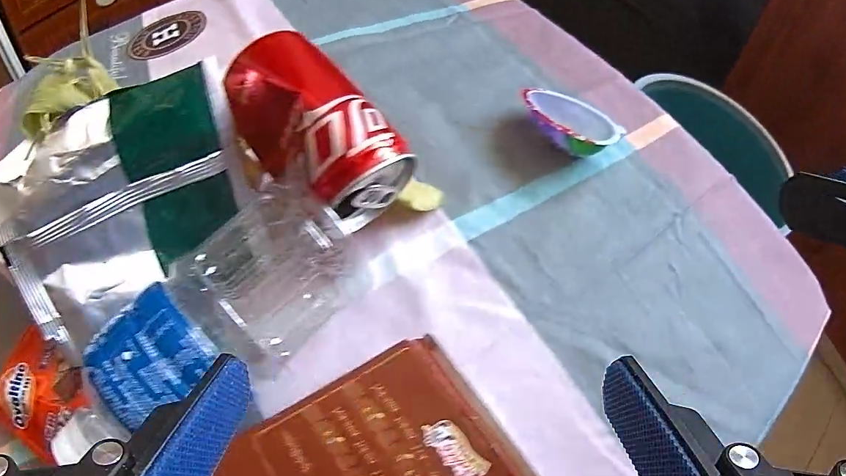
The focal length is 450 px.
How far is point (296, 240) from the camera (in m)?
0.168
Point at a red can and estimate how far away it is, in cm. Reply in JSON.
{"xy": [291, 104], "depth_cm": 18.1}
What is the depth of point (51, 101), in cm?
18.4
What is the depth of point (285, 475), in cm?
14.9
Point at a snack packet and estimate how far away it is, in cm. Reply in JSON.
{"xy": [55, 385], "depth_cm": 14.9}
